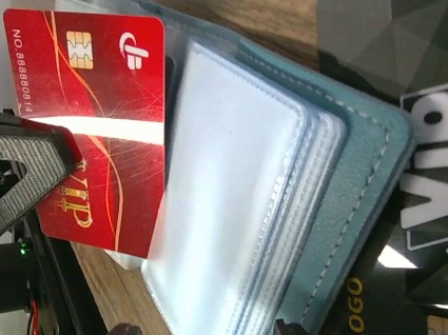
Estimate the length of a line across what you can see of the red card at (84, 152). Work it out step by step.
True size ≈ 8.3 cm
Edges: (84, 14), (84, 242)
Apparent size = 242 - 14 = 228 px
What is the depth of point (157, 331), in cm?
18.1
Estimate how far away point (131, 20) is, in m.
0.118
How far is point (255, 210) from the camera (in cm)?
10.1
